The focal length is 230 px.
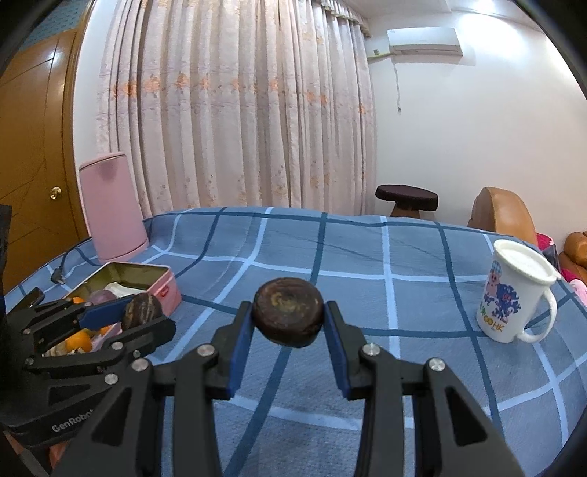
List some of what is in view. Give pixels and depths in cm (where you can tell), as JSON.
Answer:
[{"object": "mug", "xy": [513, 297]}, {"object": "tin", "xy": [161, 290], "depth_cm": 23.3}, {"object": "worktop", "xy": [367, 257], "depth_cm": 32.6}]

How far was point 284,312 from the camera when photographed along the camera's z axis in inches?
4.28

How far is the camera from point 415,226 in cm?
32.7

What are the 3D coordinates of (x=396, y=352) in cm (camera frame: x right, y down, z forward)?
(10.4, 9.7, 18.1)

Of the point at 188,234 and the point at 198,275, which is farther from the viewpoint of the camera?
the point at 188,234

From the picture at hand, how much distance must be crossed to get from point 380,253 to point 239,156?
1129mm

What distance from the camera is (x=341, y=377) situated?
0.07 metres

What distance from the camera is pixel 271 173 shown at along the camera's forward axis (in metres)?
1.40

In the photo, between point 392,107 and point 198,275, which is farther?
point 392,107

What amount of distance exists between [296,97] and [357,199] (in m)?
1.25

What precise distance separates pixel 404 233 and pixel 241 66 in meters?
1.37

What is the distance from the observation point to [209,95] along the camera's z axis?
0.96 metres

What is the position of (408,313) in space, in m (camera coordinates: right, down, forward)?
(0.140, 0.072, 0.226)

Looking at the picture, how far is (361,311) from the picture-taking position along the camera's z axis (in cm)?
24.1

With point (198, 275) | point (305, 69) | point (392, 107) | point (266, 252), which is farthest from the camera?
point (392, 107)

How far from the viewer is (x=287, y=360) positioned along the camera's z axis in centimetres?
19.0

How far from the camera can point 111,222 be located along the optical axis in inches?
13.89

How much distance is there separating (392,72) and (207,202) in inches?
93.43
